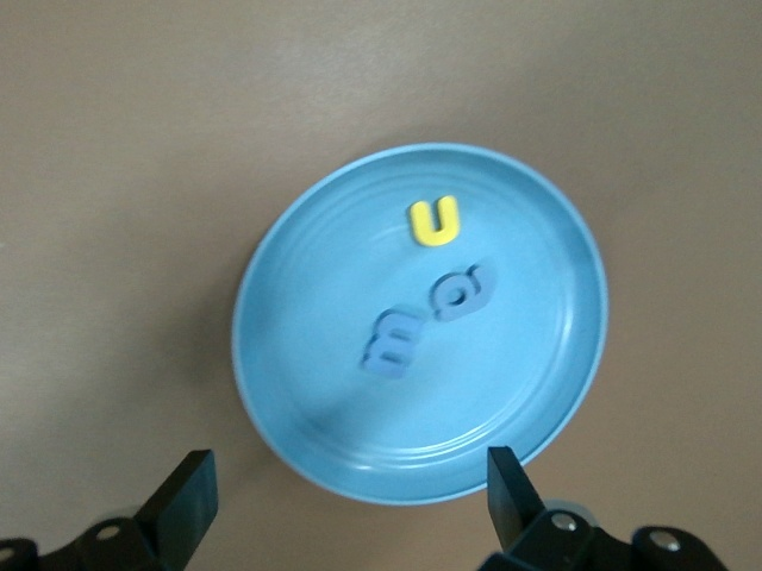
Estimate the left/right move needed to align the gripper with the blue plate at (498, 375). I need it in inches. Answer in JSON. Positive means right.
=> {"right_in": 3.1}
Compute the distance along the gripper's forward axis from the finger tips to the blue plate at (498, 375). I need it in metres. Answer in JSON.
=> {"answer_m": 0.101}
